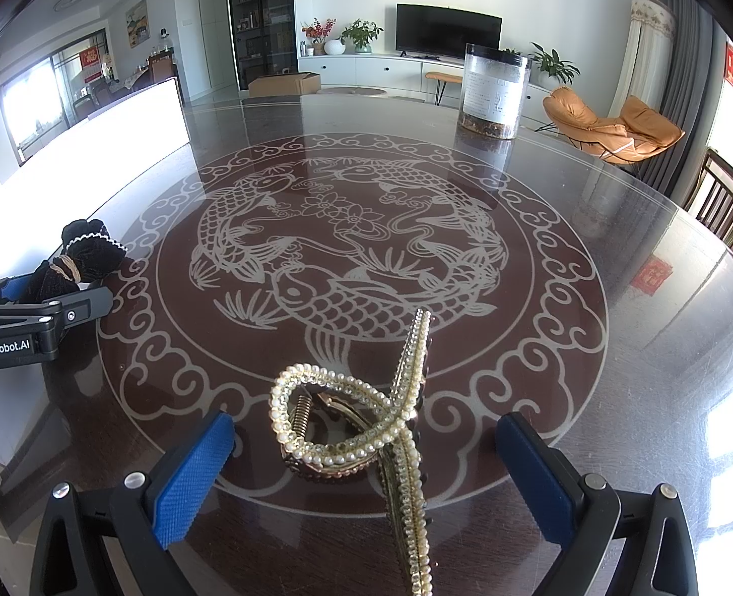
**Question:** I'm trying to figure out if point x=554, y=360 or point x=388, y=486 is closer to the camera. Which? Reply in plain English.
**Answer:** Should be point x=388, y=486.

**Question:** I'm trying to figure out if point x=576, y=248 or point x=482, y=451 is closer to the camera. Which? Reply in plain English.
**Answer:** Should be point x=482, y=451.

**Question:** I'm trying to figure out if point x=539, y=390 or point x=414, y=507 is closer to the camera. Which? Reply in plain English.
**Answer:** Should be point x=414, y=507.

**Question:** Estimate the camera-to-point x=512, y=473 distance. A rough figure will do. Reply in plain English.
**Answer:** Roughly 3 inches from the viewpoint.

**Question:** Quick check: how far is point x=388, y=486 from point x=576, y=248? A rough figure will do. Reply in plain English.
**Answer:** Around 8 inches, point to point.

